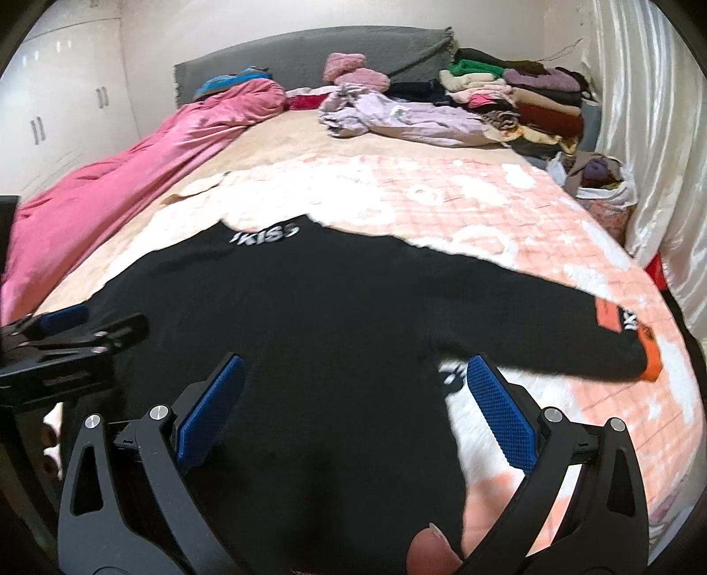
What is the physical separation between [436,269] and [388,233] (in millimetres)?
101

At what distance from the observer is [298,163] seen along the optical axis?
1.950ft

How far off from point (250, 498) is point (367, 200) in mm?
432

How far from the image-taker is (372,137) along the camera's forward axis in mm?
777

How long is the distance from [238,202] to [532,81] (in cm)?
177.9

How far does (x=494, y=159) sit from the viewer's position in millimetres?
632

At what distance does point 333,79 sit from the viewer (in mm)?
1402

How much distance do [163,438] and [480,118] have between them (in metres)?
1.431

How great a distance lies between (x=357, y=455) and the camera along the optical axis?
0.164m

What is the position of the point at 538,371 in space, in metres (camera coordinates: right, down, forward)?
(0.168, 0.081, 0.195)

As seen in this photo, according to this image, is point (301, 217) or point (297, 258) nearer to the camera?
point (297, 258)

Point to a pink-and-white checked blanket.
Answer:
(508,212)

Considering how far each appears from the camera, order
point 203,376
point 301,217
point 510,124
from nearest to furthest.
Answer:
1. point 203,376
2. point 301,217
3. point 510,124

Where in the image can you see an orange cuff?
(650, 354)

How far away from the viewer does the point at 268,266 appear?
31.4 centimetres

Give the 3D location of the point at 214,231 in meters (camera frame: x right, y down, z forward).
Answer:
(-0.202, -0.074, 0.357)

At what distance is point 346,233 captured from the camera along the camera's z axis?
35.3cm

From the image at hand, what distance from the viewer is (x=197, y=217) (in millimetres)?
456

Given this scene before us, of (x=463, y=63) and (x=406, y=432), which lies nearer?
(x=406, y=432)
